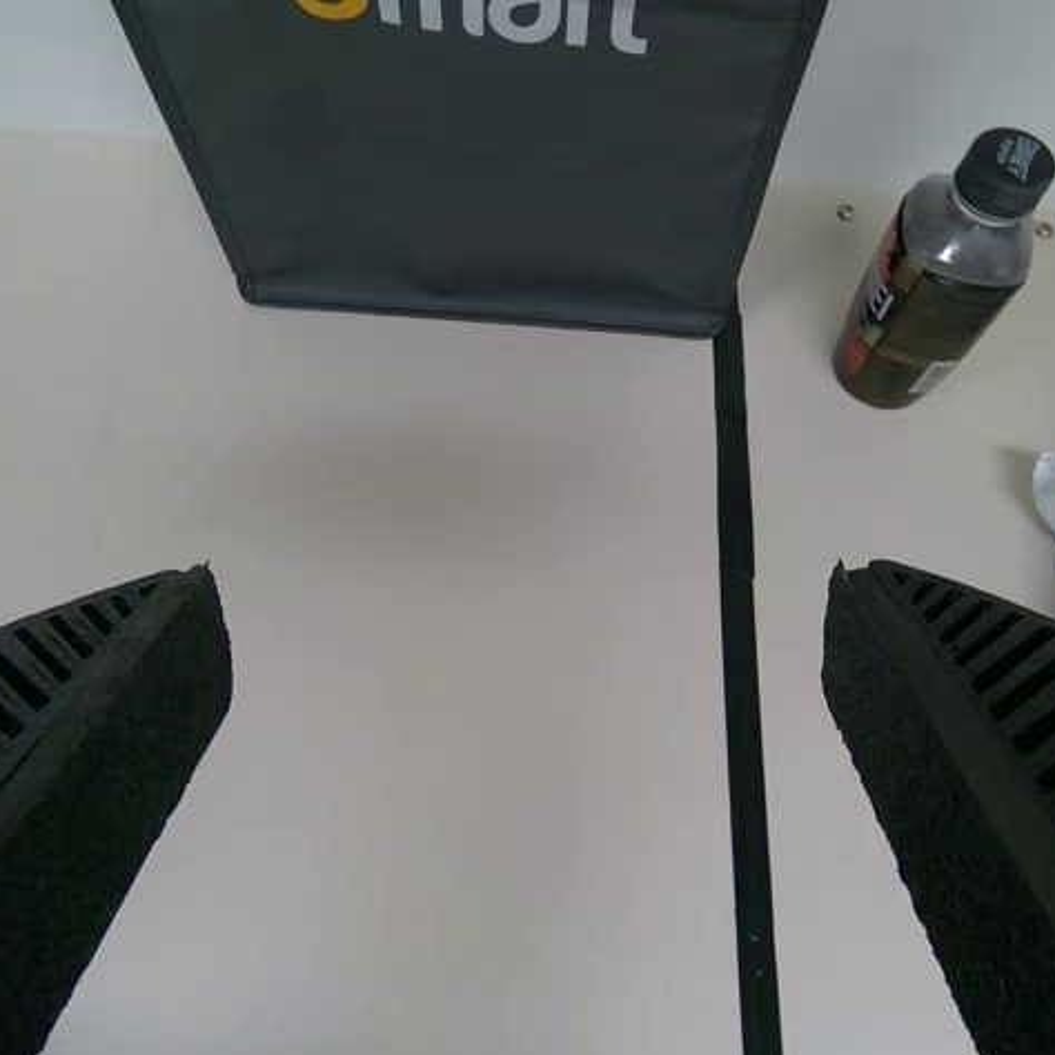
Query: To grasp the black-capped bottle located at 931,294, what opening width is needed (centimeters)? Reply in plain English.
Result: Edge to edge, the black-capped bottle located at 931,294 spans 6.9cm.
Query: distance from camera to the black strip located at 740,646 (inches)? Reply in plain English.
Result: From the viewpoint of this photo, the black strip located at 740,646 is 18.0in away.
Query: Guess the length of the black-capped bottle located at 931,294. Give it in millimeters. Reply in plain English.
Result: Lengthwise, the black-capped bottle located at 931,294 comes in at around 165mm.
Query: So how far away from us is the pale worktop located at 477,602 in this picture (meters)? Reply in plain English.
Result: From the lens, the pale worktop located at 477,602 is about 0.457m away.
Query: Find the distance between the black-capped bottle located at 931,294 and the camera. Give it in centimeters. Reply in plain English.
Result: In camera coordinates, the black-capped bottle located at 931,294 has a depth of 43.1cm.
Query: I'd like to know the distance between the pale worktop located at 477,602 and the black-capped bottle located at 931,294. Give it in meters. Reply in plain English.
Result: The distance from the pale worktop located at 477,602 to the black-capped bottle located at 931,294 is 0.276m.
